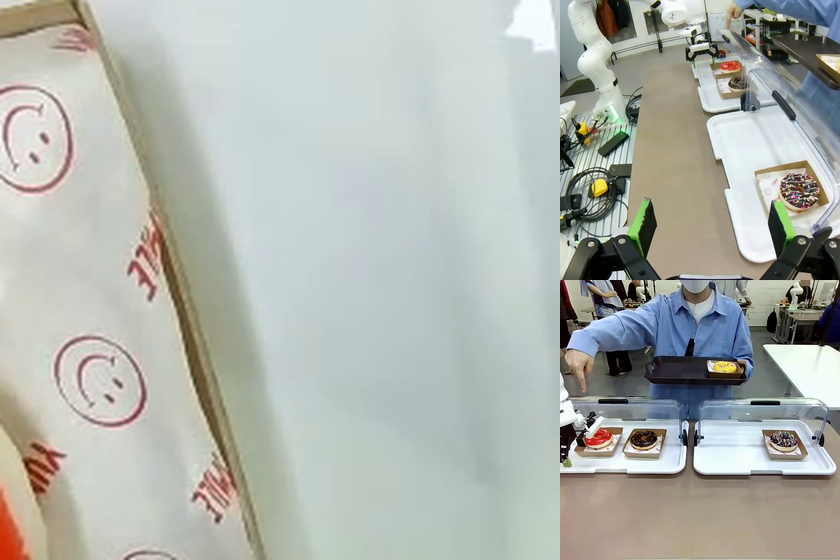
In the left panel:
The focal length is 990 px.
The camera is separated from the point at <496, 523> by 16.5 cm.
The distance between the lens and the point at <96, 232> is 15.6 cm.
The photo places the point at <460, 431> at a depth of 16.1 cm.
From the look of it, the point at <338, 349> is 16.1 cm from the camera.
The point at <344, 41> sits 14.6 cm from the camera.
